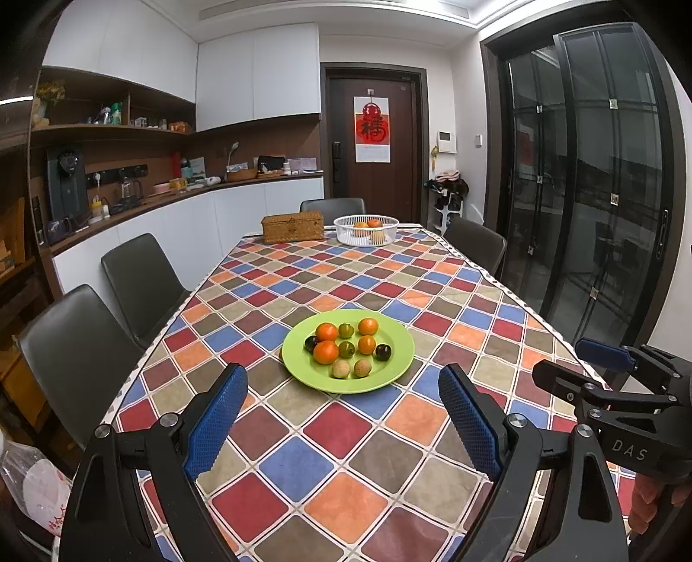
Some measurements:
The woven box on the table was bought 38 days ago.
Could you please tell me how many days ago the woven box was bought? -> The woven box was bought 38 days ago.
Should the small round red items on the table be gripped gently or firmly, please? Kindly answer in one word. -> Gently
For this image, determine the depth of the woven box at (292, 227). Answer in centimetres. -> 104
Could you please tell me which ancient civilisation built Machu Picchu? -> The Inca civilisation
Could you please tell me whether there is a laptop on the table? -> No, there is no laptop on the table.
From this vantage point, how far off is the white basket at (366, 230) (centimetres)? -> 91
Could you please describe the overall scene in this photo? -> The photo shows a dining area with a long table covered by a colourful diamond-patterned cloth, with dark chairs around it. A plate of small round produce sits on the table, with a woven box and a basket further back. White cabinets, a dark door with a red decoration and dark-framed glass doors surround the space.
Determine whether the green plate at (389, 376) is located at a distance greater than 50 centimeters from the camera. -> Nope
